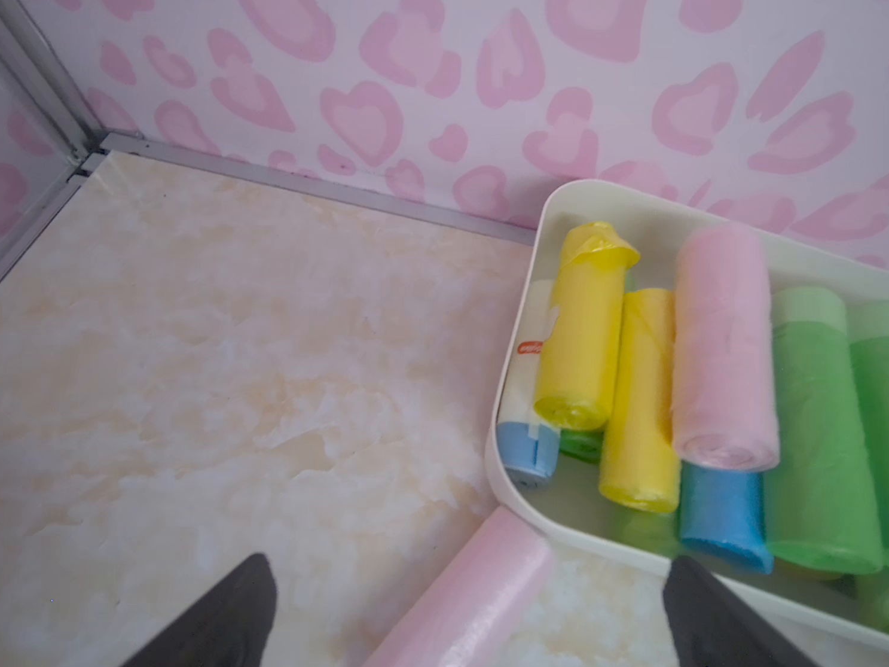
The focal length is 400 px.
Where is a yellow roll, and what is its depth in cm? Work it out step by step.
Position in the image: (579, 350)
Edge pixels: (567, 428), (605, 222)
Apparent size = sqrt((605 - 567)**2 + (428 - 222)**2) = 209 px
Actual size ~ 13.6 cm
Distance from the camera = focal length * actual size / apparent size = 400 * 13.6 / 209 = 26.0 cm
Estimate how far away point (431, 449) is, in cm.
29.0
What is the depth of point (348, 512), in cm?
26.6
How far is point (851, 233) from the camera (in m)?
0.361
